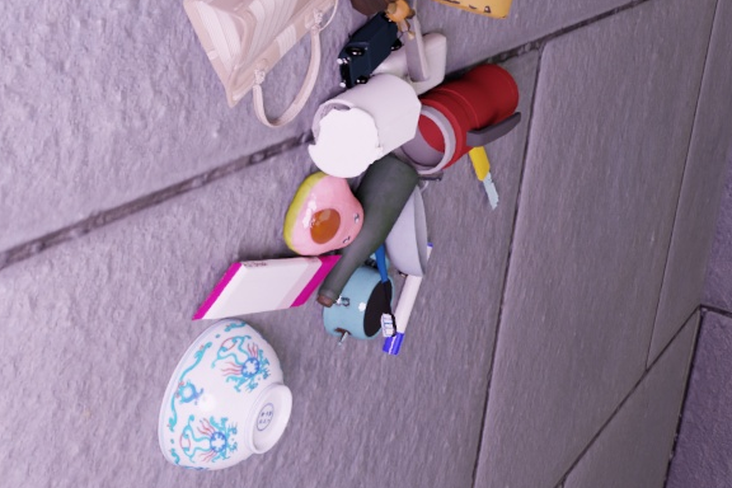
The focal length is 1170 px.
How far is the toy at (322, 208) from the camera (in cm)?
117.7
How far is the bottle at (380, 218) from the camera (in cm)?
125.2
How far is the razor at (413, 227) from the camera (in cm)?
140.5
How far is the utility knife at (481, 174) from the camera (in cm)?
154.3
